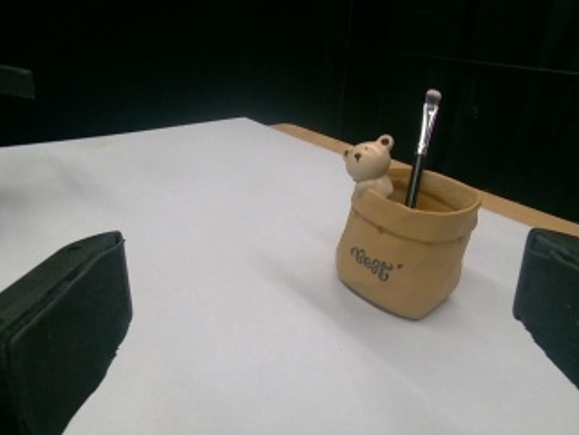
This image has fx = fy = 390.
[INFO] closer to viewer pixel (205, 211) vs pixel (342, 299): Pixel (342, 299)
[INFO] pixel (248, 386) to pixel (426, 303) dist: 12.1 cm
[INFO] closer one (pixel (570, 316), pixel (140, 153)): Pixel (570, 316)
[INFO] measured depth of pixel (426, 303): 24.8 cm
